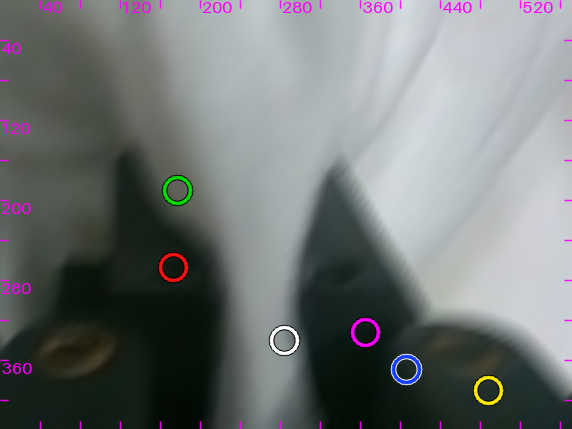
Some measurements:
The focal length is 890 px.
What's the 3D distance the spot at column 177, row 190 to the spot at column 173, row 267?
10 millimetres
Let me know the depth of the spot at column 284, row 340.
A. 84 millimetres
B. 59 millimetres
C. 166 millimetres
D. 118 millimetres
A
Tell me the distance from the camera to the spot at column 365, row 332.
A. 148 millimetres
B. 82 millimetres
B
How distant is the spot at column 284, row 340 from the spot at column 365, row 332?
7 millimetres
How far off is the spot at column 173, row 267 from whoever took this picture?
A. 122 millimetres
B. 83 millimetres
B
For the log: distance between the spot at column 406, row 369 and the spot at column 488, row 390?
6 millimetres
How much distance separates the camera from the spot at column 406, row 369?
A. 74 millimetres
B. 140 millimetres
A
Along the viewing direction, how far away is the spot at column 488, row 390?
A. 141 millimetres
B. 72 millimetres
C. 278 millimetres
B
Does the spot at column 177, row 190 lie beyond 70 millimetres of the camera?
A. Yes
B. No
A
